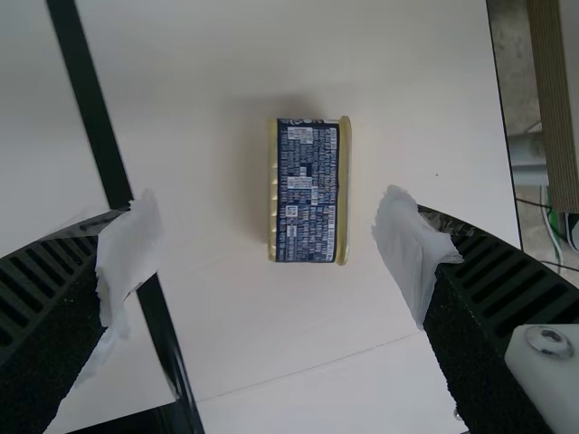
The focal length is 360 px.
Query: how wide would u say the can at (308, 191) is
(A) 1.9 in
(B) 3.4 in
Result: A
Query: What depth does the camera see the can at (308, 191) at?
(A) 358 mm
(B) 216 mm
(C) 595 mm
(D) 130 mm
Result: B
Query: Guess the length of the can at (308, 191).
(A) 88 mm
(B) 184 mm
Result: A
